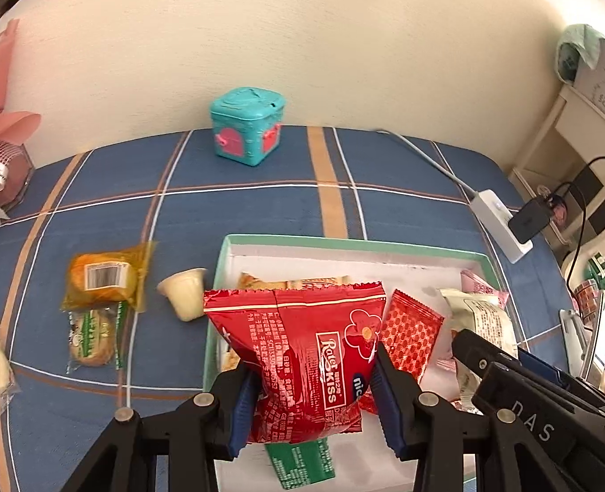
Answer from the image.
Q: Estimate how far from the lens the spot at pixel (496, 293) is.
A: approx. 22.0 centimetres
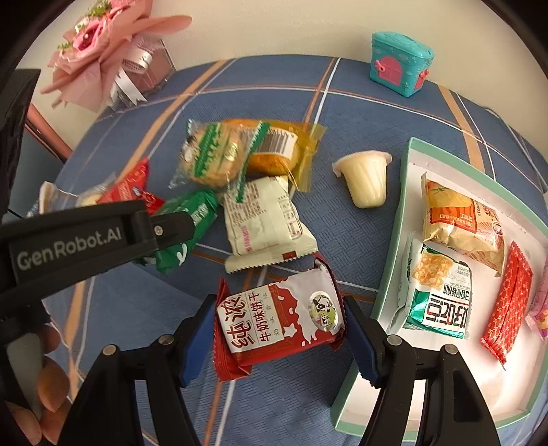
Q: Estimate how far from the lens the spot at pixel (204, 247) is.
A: approx. 16.6 centimetres
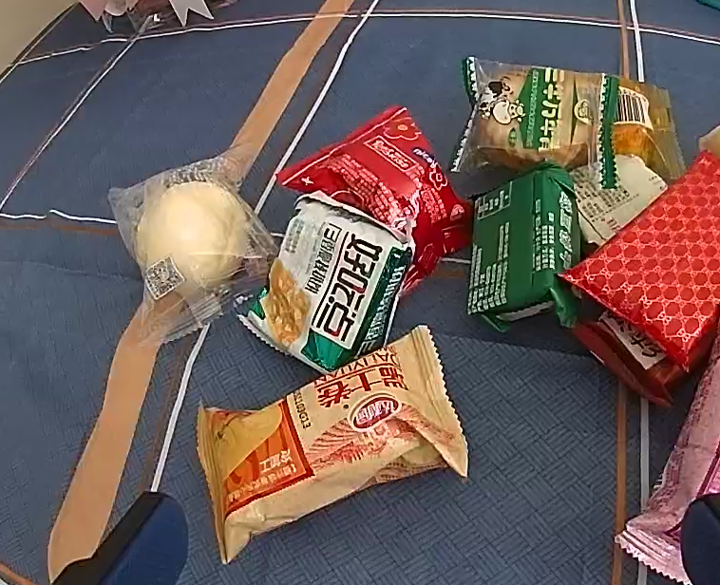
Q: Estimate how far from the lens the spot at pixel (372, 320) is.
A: approx. 22.6 centimetres
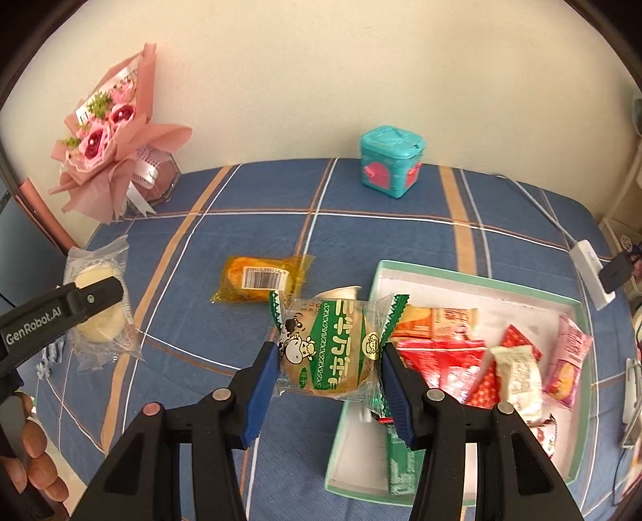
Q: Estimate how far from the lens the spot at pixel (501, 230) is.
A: approx. 28.7 centimetres
